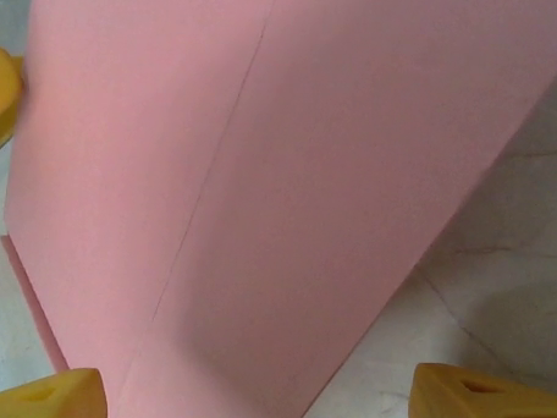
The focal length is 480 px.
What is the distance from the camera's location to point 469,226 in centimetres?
9.6

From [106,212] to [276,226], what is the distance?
0.06 metres

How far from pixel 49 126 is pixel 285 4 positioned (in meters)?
0.10

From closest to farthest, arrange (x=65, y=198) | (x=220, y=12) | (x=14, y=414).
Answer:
(x=14, y=414), (x=220, y=12), (x=65, y=198)

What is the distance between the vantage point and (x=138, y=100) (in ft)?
0.38

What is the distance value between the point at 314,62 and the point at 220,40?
0.93 inches

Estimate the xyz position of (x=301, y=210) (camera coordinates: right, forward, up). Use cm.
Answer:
(0.4, 8.8, 0.0)

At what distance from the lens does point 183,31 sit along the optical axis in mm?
101

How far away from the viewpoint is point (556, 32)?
0.06 meters

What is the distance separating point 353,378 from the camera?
0.12 metres

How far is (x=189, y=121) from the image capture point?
104 millimetres

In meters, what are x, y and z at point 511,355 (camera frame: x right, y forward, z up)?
(0.044, 0.093, -0.028)

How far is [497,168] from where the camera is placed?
0.09 m

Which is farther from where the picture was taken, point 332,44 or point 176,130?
point 176,130

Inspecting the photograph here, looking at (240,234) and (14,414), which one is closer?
(14,414)

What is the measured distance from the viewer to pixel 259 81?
90 millimetres

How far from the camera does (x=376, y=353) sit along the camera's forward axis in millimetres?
114

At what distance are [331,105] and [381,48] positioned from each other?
0.039ft

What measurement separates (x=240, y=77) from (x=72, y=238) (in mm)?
89

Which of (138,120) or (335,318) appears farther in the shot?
(138,120)

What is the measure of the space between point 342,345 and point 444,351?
0.03m

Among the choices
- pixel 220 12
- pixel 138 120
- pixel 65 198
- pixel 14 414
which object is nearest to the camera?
pixel 14 414

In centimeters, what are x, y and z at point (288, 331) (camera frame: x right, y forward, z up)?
(0.2, 9.4, -2.4)
